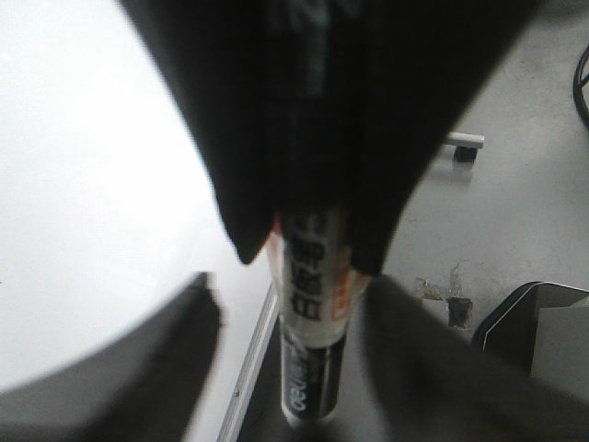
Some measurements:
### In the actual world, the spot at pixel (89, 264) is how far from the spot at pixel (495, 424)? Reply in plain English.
Roughly 299 mm.

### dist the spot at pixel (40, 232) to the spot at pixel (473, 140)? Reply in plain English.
About 1089 mm apart.

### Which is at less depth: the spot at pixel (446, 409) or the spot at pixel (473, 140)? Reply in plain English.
The spot at pixel (446, 409) is nearer.

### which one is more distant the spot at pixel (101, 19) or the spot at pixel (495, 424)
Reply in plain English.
The spot at pixel (101, 19) is more distant.

